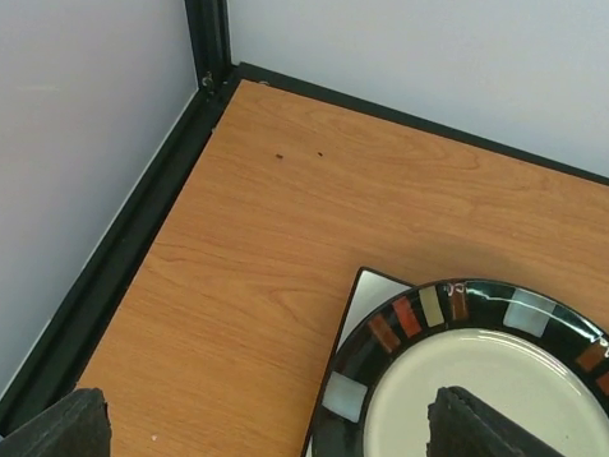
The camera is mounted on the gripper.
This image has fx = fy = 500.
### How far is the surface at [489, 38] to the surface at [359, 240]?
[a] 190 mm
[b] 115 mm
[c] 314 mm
a

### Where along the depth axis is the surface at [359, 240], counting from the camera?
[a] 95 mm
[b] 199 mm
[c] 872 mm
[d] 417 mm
d

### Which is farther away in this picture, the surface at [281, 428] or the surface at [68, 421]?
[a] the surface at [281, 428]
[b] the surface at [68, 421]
a

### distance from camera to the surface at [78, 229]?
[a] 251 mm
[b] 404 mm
b

